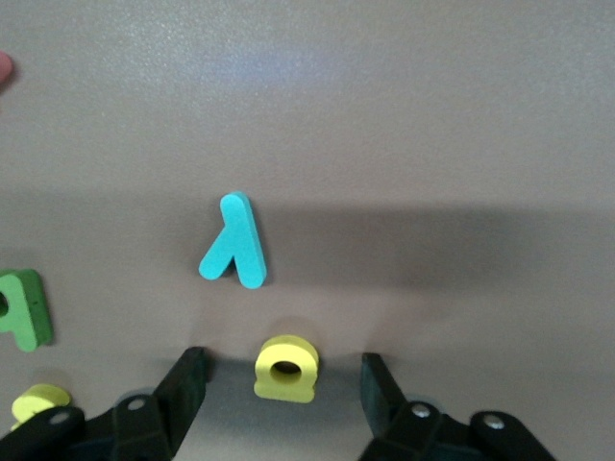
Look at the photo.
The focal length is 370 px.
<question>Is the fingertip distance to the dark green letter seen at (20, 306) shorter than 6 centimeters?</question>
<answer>no</answer>
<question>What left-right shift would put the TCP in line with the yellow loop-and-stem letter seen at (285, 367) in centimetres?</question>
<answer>0.1 centimeters to the right</answer>
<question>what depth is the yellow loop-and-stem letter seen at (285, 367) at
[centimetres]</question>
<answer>15.1 centimeters</answer>
